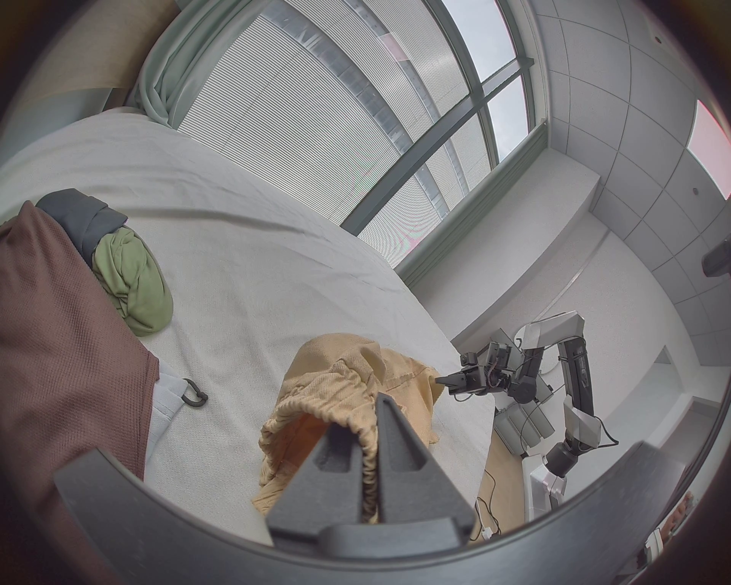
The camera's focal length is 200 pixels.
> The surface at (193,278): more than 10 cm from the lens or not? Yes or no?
Yes.
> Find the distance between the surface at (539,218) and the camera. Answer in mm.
It's 1617 mm away.
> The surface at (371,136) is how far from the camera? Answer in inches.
Its depth is about 43.0 in.
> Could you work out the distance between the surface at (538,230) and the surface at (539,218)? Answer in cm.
I get 15.8 cm.
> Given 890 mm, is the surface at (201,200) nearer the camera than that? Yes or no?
Yes.
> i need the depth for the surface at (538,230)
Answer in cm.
Around 161.0 cm.
